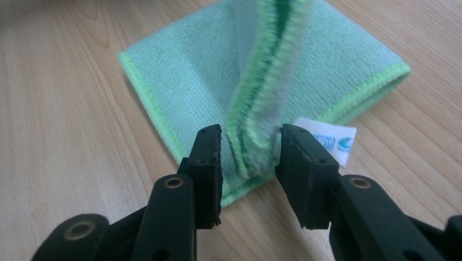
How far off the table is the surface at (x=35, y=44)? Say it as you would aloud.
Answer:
Zero centimetres
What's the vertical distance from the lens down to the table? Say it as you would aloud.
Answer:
Twelve centimetres
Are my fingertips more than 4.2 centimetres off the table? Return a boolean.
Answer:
False
